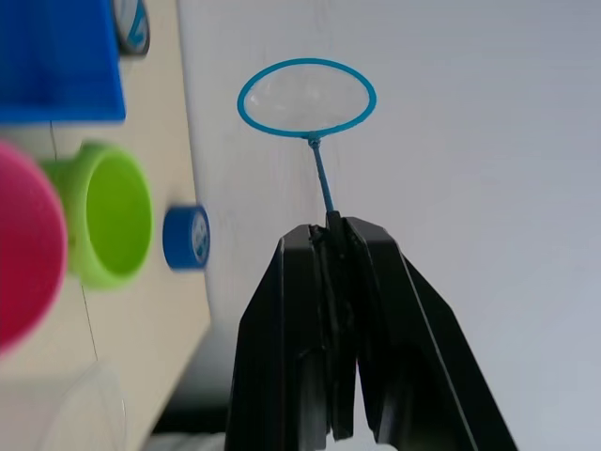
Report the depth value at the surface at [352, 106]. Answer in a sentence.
I'd estimate 18.7 centimetres.
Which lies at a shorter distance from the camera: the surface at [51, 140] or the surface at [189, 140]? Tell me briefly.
Should be the surface at [51, 140].
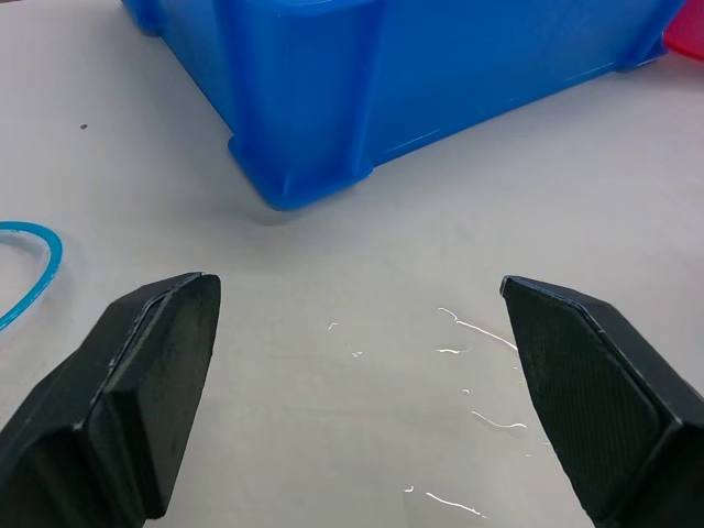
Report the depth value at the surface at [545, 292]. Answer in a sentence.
I'd estimate 8.3 centimetres.
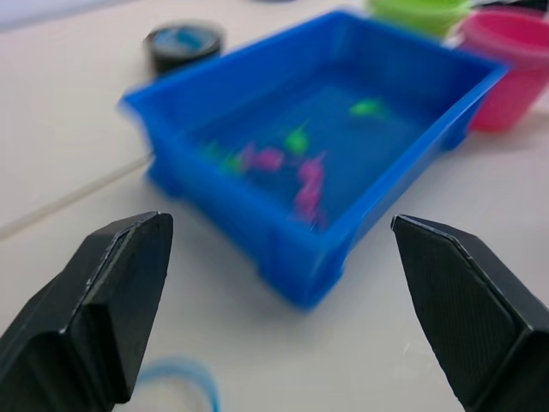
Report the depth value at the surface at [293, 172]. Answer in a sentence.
I'd estimate 28.3 centimetres.
